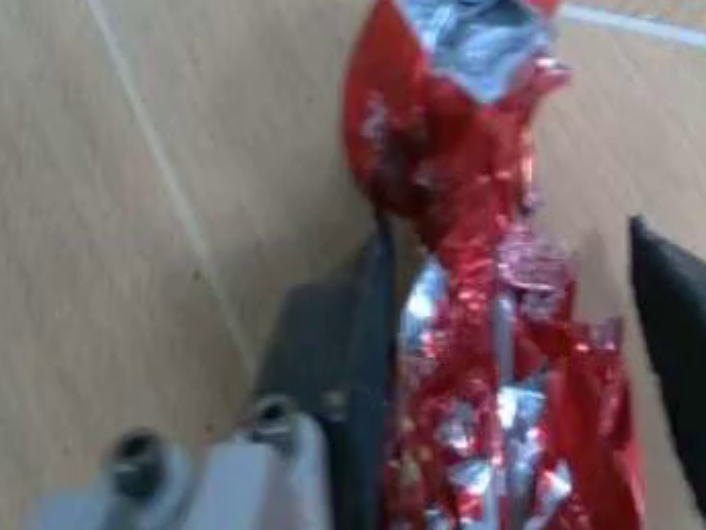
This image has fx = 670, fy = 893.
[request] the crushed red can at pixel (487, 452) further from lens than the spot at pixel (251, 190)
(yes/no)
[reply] No
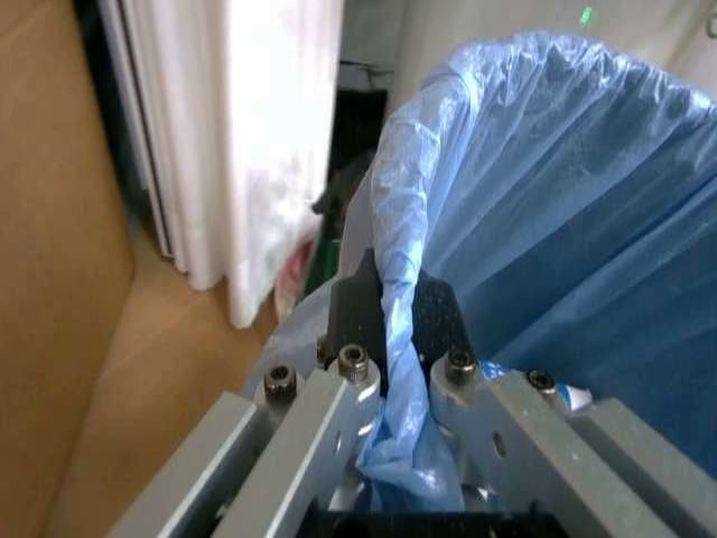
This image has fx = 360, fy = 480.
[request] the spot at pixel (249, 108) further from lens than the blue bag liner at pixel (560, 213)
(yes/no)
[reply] Yes
